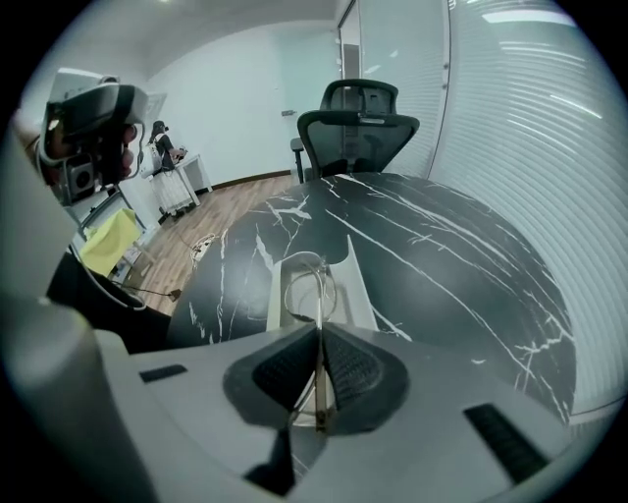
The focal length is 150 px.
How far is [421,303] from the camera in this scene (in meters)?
0.15

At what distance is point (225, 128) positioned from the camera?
62.13 inches

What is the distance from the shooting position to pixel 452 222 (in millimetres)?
240

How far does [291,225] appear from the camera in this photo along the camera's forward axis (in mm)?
260

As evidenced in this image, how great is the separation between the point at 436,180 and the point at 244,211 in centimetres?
172.8

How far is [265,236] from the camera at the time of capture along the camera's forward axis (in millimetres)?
245

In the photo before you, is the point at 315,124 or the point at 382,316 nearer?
the point at 382,316

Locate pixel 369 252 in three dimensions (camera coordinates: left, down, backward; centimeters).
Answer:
(-7.6, 0.5, -20.5)

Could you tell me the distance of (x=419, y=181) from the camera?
0.38m

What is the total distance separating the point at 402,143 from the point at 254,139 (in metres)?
2.12

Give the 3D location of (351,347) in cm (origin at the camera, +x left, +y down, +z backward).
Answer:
(-1.9, 5.4, -7.2)

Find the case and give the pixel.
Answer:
(359, 286)

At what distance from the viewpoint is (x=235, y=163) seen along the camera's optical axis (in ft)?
6.43

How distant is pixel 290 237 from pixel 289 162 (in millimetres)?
2302

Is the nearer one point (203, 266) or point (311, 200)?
point (203, 266)

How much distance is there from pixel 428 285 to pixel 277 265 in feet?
0.66

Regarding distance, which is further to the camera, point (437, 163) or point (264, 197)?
point (264, 197)

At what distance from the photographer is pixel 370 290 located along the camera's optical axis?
0.549ft
